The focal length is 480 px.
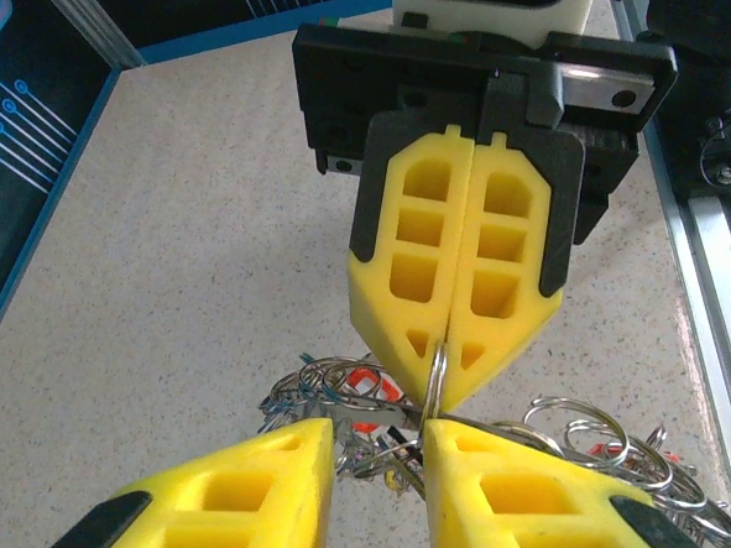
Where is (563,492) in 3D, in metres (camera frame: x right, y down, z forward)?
(0.027, 0.030, 0.065)

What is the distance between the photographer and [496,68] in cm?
11.9

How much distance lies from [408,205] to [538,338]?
292 millimetres

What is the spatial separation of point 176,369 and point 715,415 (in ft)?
1.426

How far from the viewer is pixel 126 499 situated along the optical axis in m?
0.063

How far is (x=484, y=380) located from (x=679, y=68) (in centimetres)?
39.1

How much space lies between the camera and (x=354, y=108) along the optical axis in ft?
0.455

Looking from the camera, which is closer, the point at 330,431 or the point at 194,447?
the point at 330,431

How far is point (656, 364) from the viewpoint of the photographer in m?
0.335

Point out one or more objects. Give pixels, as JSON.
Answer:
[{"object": "keyring", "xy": [434, 386]}]

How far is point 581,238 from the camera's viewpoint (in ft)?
0.543

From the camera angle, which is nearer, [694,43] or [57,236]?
[694,43]

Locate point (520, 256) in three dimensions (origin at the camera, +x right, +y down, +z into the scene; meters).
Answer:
(0.036, -0.004, 0.112)

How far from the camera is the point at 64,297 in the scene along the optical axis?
0.553 metres

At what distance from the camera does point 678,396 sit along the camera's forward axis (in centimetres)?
32.2

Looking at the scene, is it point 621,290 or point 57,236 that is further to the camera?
point 57,236

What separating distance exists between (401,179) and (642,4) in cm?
54.4

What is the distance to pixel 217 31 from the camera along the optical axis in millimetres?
747
